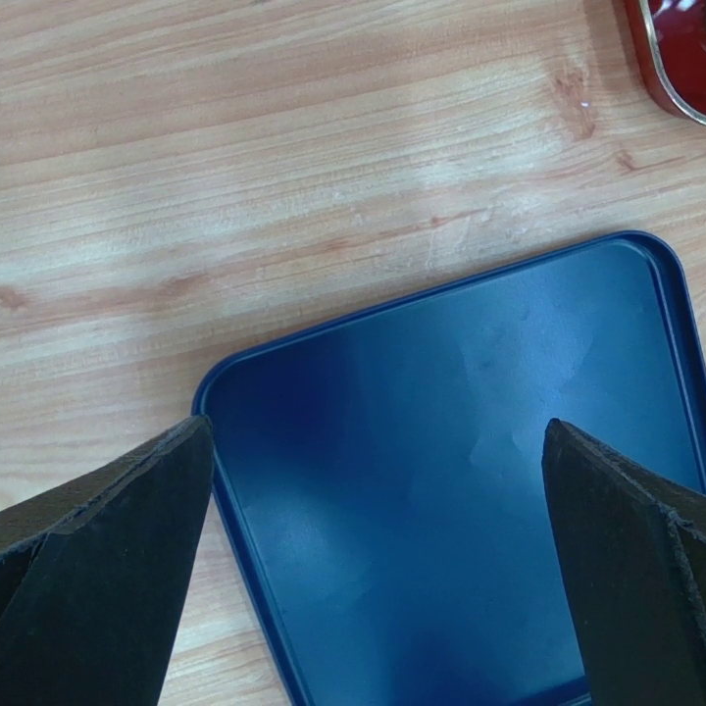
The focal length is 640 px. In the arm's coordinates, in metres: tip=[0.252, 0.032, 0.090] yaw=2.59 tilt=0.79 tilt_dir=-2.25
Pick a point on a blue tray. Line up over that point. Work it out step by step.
Blue tray: at (382, 413)
Where the gripper would land: (349, 389)
Error right in the image ≈ 0.012 m
Error up in the image ≈ -0.009 m
Image right, in the arm's axes = (cos(yaw), sin(yaw)) = (cos(2.59), sin(2.59)) = (-0.852, 0.524)
Image up, in the arm's axes = (-sin(yaw), cos(yaw)) = (-0.524, -0.852)
Move = error right × image right + error up × image up = 0.012 × (-0.852, 0.524) + (-0.009) × (-0.524, -0.852) = (-0.006, 0.014) m
New position = tip + move = (0.252, 0.032) + (-0.006, 0.014) = (0.246, 0.046) m
Distance to move = √((-0.006)² + 0.014²) = 0.015 m
Lined up already (within 0.02 m)? 0.015 < 0.02, so yes
